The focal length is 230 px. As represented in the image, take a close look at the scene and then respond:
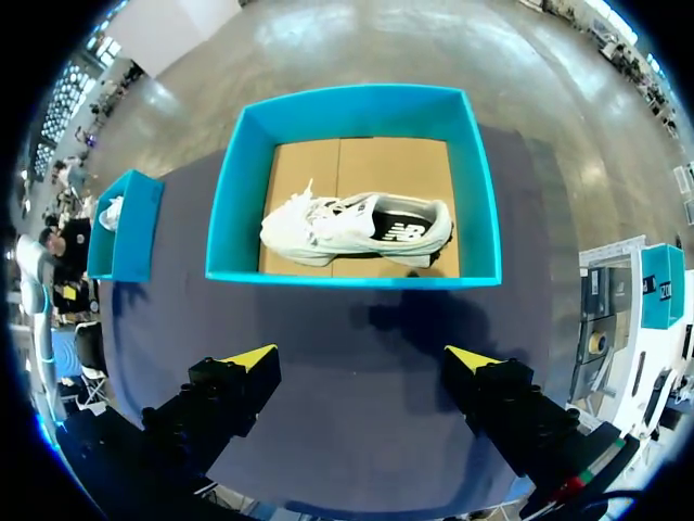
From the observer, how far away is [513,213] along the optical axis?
0.361 metres

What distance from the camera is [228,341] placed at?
0.389 metres

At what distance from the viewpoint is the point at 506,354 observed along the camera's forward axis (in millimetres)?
335

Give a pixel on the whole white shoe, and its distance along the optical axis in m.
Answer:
[354,225], 0.259 m

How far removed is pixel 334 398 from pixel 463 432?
0.263 meters

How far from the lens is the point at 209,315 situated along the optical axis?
1.310 ft

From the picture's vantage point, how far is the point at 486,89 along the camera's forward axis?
1.304 ft

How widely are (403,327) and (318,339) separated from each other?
0.146 metres

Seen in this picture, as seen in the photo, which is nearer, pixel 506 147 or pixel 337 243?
pixel 337 243

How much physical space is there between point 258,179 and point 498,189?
0.457 metres

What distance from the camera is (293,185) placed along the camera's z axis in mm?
403

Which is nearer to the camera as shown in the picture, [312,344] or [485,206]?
[485,206]

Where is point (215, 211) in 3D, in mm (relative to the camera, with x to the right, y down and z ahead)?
(-207, -78, 266)

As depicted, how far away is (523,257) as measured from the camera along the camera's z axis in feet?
1.150

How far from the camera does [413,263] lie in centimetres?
35.5

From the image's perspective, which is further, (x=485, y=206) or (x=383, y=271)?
(x=383, y=271)

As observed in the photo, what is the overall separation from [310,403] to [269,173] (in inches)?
17.85

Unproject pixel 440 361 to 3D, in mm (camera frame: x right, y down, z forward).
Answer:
(133, 161, 348)
